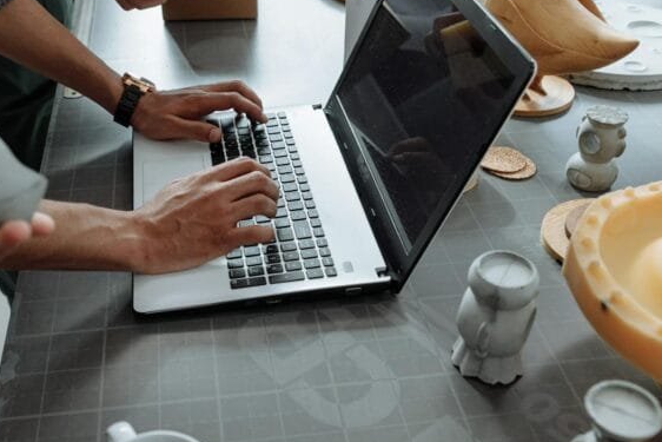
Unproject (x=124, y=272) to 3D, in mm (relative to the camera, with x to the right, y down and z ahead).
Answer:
(-240, 60, 829)

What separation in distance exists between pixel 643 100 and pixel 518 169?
0.31 m

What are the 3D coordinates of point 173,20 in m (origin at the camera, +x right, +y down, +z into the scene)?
(-0.31, -0.39, 1.44)

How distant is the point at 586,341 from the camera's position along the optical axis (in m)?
0.79

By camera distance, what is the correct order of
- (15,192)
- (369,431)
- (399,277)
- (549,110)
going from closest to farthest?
(15,192), (369,431), (399,277), (549,110)

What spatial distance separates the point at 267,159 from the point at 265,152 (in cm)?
2

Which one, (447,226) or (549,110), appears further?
(549,110)

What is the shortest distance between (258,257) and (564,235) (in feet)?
1.20

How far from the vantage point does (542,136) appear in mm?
1119

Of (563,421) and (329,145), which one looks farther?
(329,145)

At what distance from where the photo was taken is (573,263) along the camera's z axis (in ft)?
2.34

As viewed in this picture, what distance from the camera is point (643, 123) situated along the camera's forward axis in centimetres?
115

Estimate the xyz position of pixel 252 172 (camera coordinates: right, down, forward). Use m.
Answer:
(-0.09, -0.06, 0.88)

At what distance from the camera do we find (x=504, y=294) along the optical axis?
2.19 ft

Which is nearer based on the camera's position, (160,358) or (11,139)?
(160,358)

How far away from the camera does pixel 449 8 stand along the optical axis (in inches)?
32.8

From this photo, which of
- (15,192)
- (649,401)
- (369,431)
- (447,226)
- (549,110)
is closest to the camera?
(15,192)

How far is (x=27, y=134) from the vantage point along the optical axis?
1283 mm

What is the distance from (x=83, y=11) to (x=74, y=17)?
0.09ft

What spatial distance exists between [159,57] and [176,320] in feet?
2.26

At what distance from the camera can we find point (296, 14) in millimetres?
1464

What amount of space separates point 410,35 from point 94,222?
1.43 ft

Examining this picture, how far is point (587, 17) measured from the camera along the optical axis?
3.45 feet
